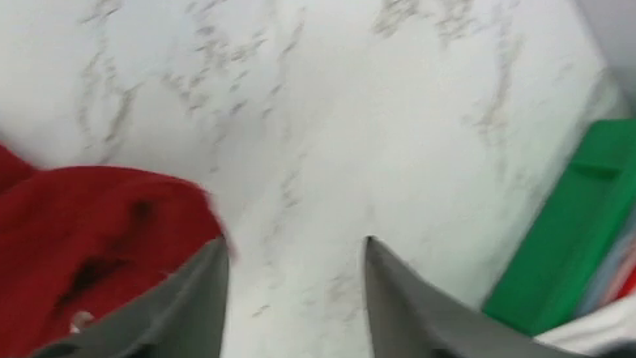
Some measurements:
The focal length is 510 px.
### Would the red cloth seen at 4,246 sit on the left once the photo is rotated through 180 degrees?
no

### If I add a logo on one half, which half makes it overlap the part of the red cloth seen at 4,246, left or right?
left

